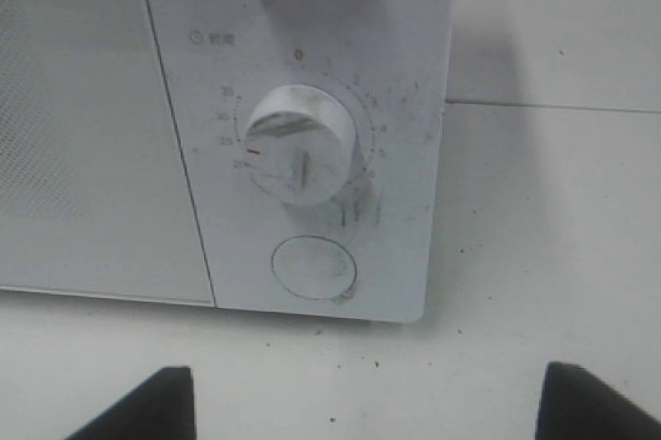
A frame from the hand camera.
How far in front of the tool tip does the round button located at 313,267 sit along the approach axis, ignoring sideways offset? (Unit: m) Roughly 0.133 metres.
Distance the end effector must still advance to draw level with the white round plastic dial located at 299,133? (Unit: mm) 93 millimetres in the pointing direction.
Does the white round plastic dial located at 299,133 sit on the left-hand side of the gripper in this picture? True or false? true
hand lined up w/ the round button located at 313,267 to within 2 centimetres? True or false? false
